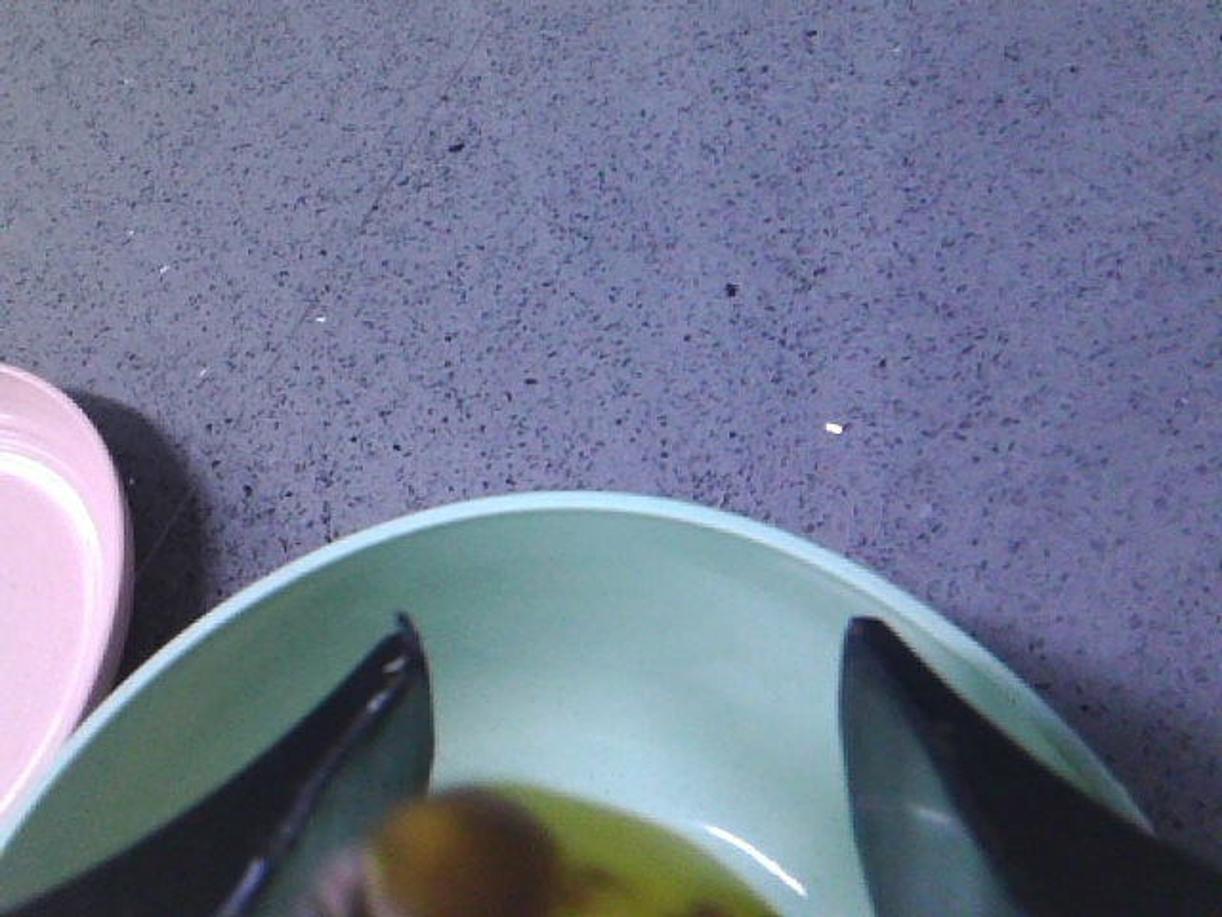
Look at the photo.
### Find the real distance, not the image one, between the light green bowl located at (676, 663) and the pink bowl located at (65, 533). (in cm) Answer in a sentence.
I'd say 20.6 cm.

